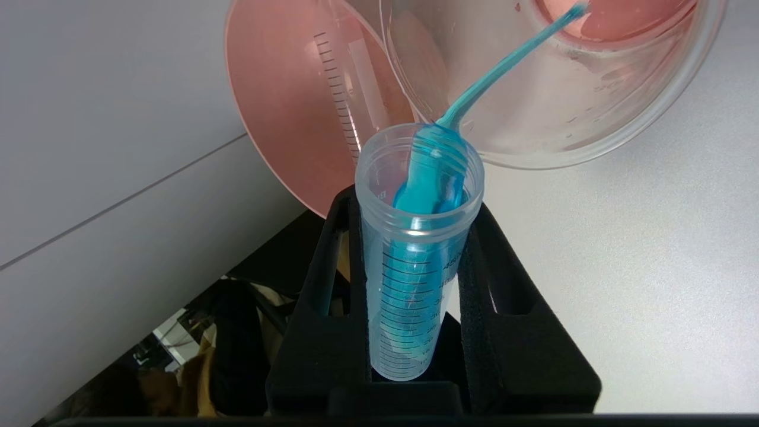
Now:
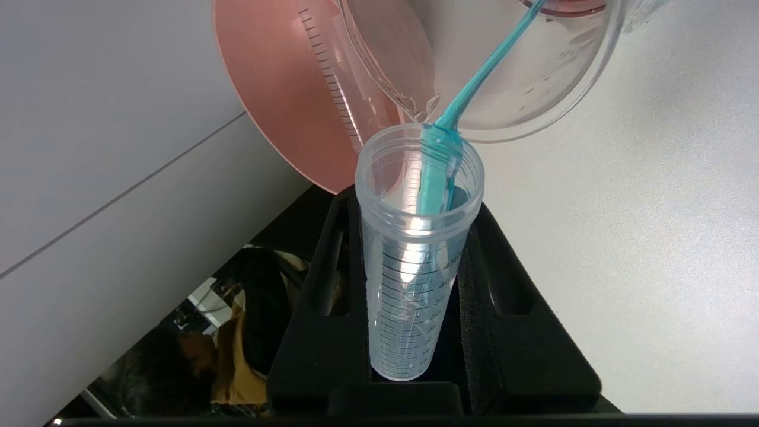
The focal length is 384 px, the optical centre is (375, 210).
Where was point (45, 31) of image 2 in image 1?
[46, 33]
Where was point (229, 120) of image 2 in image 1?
[226, 141]
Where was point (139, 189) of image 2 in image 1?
[124, 205]
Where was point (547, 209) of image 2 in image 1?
[553, 253]
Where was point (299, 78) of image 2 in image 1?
[306, 103]
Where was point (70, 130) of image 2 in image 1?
[58, 137]
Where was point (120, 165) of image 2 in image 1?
[107, 179]
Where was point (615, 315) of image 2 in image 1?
[619, 369]
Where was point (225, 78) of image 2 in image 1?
[227, 99]
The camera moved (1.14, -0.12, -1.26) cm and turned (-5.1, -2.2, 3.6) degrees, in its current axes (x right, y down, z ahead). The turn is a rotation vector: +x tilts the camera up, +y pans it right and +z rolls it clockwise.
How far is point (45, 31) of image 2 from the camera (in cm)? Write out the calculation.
Match in image 1: (46, 33)
Lens distortion: small
With the camera's turn undone = (46, 33) rotated by (5.1, 2.2, -3.6) degrees = (46, 18)
Disparity in y = 18 − 31 = -13 px
Pixels from centre = 18 − 210 = -192 px
Depth = (focal length × move down − pixels from centre × move ahead) ÷ disparity = (384 × (-0.12) − (-192) × (-1.26)) ÷ (-13) = (-46.08 − 241.92) ÷ (-13) = -288 ÷ (-13) = 22.2 cm
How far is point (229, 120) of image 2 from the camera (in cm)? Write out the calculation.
Match in image 1: (226, 141)
Lens distortion: small
With the camera's turn undone = (226, 141) rotated by (5.1, 2.2, -3.6) degrees = (235, 116)
Disparity in x = 235 − 229 = 6 px, too small to triangulate
Depth by eye ≈ 41.8 cm
